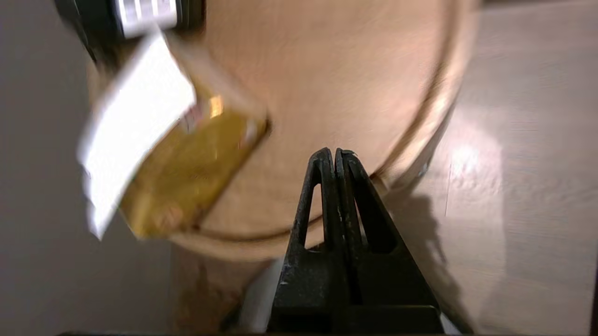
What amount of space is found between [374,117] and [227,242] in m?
0.175

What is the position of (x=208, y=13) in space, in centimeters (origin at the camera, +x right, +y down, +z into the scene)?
(-10.0, -16.6, 31.9)

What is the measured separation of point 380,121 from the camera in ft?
0.752

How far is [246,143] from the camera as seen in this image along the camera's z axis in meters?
0.273

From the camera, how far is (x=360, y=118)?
0.775 feet

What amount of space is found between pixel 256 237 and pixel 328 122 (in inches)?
4.73

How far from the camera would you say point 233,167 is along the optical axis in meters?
0.284

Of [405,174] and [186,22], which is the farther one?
[186,22]

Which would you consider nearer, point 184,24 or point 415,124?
point 415,124

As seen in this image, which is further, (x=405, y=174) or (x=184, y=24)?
(x=184, y=24)

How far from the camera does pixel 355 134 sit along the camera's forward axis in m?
0.236

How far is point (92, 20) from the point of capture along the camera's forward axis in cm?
29.6

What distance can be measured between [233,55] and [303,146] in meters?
0.123

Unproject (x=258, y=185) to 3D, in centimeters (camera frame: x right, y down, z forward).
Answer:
(-3.9, 1.6, 27.6)

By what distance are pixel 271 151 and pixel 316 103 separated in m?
0.059

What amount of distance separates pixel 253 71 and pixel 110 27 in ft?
0.528

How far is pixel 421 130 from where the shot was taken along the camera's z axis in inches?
8.27

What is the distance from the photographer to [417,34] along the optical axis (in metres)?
0.219

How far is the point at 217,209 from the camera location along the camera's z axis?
0.296m

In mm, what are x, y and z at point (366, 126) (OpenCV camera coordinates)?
(50, -32, 233)

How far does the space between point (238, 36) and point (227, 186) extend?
148mm
